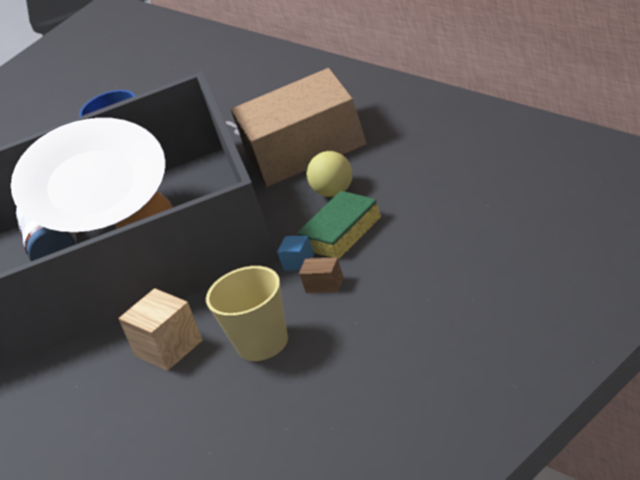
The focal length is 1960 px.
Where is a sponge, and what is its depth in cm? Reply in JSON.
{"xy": [340, 224], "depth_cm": 236.3}
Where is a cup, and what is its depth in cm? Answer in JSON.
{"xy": [250, 311], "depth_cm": 218.3}
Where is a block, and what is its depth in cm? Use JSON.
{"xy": [160, 329], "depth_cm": 224.7}
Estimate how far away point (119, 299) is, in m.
2.36
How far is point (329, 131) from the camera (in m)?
2.51
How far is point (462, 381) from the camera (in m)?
2.11
